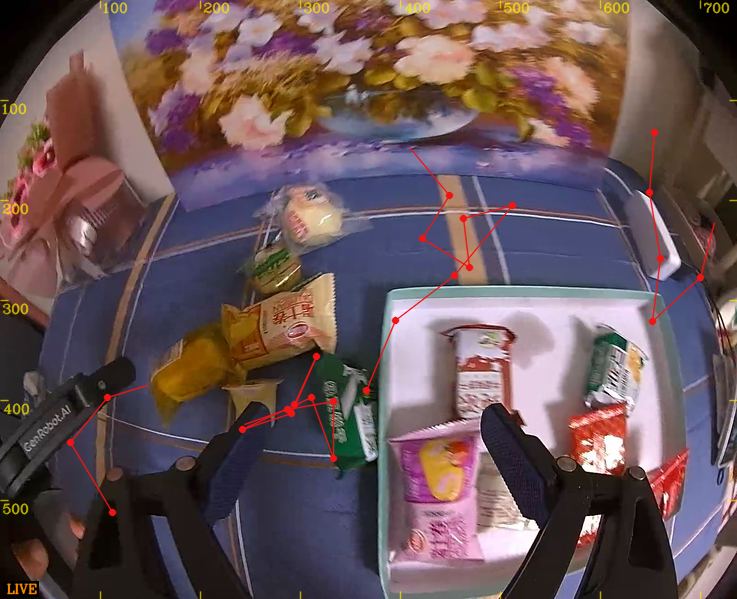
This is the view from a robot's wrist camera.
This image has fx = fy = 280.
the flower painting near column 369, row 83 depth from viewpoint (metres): 0.207
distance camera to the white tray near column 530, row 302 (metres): 0.213
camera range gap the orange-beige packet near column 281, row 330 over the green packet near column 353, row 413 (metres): 0.030
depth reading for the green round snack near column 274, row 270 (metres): 0.240
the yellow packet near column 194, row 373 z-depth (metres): 0.191
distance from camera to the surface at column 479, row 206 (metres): 0.273
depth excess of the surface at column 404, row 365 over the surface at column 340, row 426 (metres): 0.048
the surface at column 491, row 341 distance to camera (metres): 0.187
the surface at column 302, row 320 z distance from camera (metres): 0.197
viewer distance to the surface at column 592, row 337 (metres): 0.202
